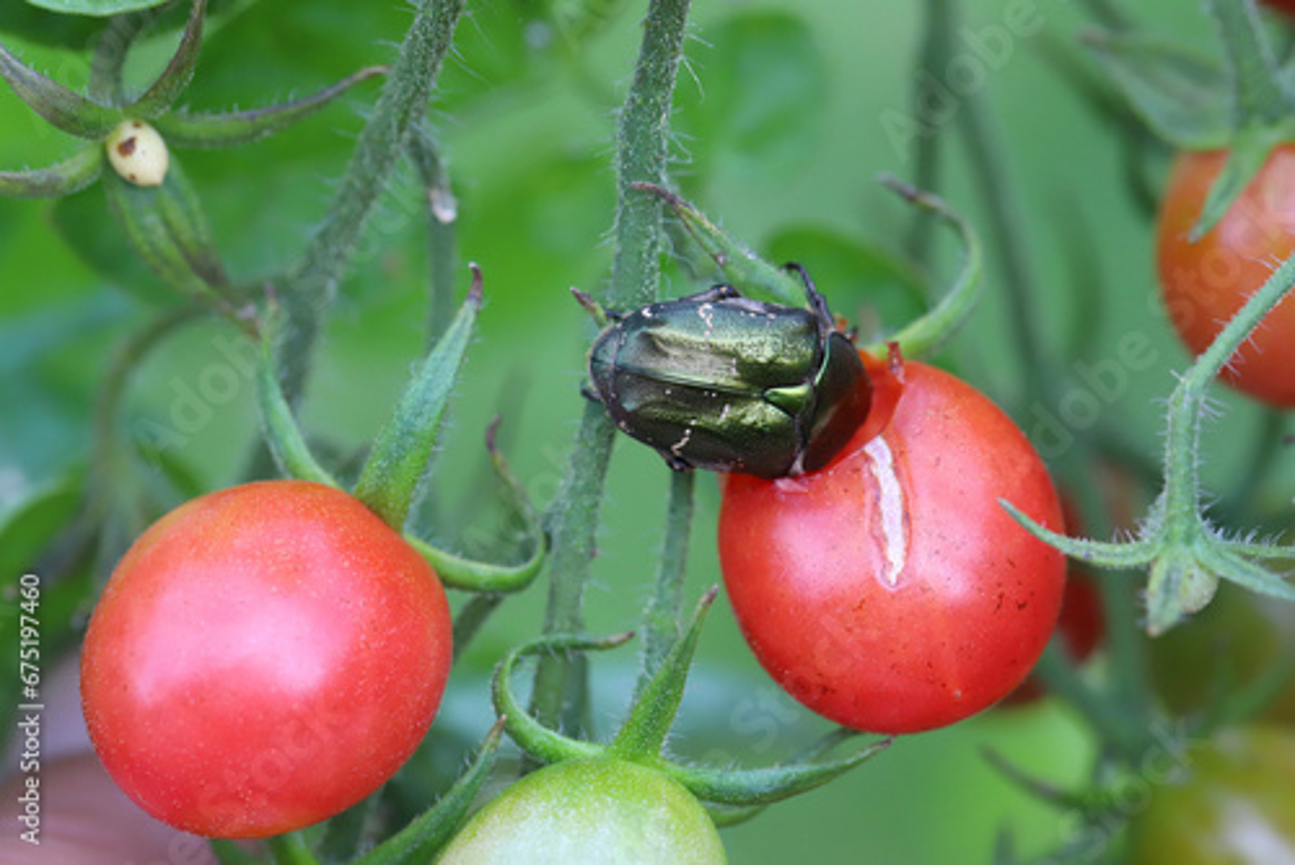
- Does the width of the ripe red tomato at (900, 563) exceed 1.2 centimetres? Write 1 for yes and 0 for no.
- 1
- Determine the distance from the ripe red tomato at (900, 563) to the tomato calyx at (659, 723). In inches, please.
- Estimated: 0.8 inches.
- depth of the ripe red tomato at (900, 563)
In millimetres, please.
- It's 172 millimetres away.
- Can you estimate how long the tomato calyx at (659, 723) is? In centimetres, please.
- Best guess, 2.7 centimetres.
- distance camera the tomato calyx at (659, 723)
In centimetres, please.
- Depth: 17.0 centimetres.
